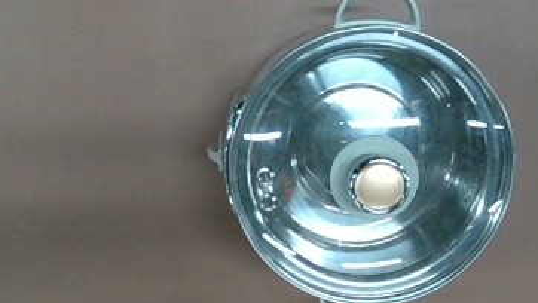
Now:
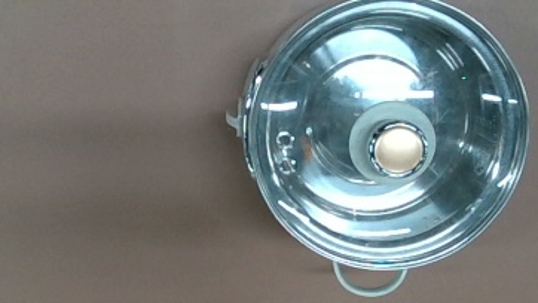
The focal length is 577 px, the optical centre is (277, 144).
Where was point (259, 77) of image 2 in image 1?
[239, 111]
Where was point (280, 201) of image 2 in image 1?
[264, 235]
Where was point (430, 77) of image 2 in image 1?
[415, 106]
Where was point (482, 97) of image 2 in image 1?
[467, 125]
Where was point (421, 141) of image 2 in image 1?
[402, 177]
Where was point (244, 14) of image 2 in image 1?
[226, 44]
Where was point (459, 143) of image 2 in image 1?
[445, 175]
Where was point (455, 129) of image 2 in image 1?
[442, 158]
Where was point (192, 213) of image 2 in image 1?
[178, 245]
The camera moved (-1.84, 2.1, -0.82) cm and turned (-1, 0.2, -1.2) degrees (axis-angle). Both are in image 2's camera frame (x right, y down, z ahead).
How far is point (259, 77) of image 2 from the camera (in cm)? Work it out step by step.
Same point in image 1: (239, 111)
Lens distortion: small
Corrected for the turn = (239, 111) rotated by (1, -0.2, 1.2) degrees = (238, 100)
Disparity in y = 100 - 77 = 23 px
Pixels from centre = 100 - 144 = -44 px
Depth = (focal length * move down - pixels from centre * move ahead) / disparity = (577 * 2.1 - (-44) * (-0.82)) / 23 = (1211.7 - 36.08) / 23 = 1175.62 / 23 = 51.1 cm
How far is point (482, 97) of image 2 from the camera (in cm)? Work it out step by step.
Same point in image 1: (467, 125)
Lens distortion: small
Corrected for the turn = (467, 125) rotated by (1, -0.2, 1.2) degrees = (465, 119)
Disparity in y = 119 - 97 = 22 px
Pixels from centre = 119 - 144 = -25 px
Depth = (focal length * move down - pixels from centre * move ahead) / disparity = (577 * 2.1 - (-25) * (-0.82)) / 22 = (1211.7 - 20.5) / 22 = 1191.2 / 22 = 54.1 cm
